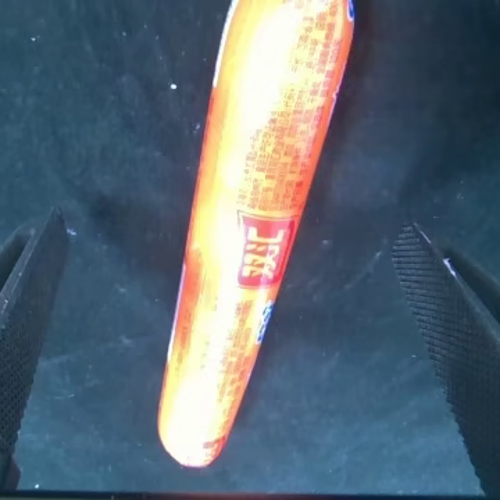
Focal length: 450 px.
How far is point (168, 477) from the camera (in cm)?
21.9
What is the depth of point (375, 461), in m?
0.211
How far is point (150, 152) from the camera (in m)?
0.126
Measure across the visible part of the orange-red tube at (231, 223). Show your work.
Physical span ≈ 2.7 cm
Edge pixels: (192, 215), (293, 238)
Apparent span = sqrt((293 - 192)^2 + (238 - 215)^2) = 104 px
